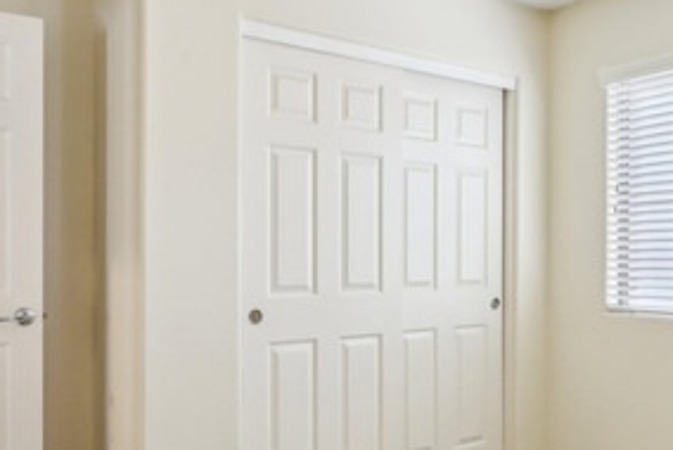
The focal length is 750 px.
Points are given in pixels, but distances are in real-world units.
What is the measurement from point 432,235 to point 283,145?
869 millimetres

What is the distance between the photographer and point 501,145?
3815 mm

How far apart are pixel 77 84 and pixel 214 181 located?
0.92 meters

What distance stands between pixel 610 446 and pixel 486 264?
42.6 inches

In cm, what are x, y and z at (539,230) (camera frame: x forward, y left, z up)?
(383, -107, -3)

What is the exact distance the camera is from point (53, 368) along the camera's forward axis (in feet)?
11.2

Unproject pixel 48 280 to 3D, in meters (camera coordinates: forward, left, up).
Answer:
(3.41, 1.16, -0.24)

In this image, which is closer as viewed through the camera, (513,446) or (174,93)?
(174,93)

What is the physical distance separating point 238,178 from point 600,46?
1.89 meters

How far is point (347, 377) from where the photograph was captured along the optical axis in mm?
3339

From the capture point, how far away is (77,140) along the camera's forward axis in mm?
3461

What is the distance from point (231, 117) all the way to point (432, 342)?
1422 mm

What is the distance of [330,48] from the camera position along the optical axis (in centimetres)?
326

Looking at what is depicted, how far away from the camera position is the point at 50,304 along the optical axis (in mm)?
3410

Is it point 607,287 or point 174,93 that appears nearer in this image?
point 174,93

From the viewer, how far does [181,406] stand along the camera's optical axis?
9.43ft

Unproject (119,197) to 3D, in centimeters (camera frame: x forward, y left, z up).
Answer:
(308, 79, 10)

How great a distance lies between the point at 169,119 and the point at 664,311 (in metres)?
2.22

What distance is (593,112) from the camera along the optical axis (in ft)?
11.8

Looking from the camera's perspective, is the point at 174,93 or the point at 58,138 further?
the point at 58,138

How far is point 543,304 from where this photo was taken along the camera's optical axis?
3827 millimetres
